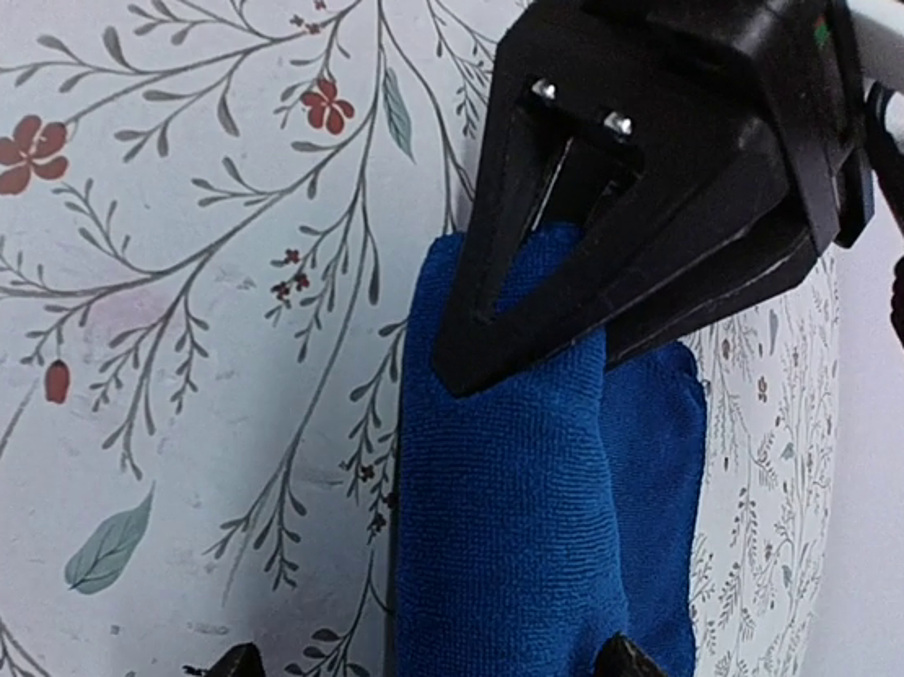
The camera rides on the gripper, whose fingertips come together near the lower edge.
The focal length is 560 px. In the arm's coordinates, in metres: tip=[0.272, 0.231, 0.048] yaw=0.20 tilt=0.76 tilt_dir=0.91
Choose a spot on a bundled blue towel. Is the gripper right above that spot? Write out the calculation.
Bundled blue towel: at (548, 487)
Going straight down, the gripper lands at: (330, 608)
Gap right in the image: about 0.022 m
Gap up in the image: about 0.033 m
Image right, in the arm's axes = (cos(yaw), sin(yaw)) = (cos(0.20), sin(0.20)) = (0.980, 0.199)
Image up, in the arm's axes = (-sin(yaw), cos(yaw)) = (-0.199, 0.980)
Move = gap right * image right + gap up * image up = 0.022 * (0.980, 0.199) + 0.033 * (-0.199, 0.980) = (0.015, 0.037) m
New position = tip + move = (0.272, 0.231) + (0.015, 0.037) = (0.287, 0.268) m
Length of the move = sqrt(0.015^2 + 0.037^2) = 0.040 m
Lined up (within 0.02 m)? 0.040 >= 0.02, so no
